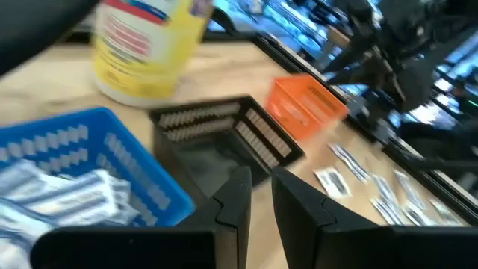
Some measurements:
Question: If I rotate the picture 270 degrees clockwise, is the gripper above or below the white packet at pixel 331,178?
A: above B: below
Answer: B

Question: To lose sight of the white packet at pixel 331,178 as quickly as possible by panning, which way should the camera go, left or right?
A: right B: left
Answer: B

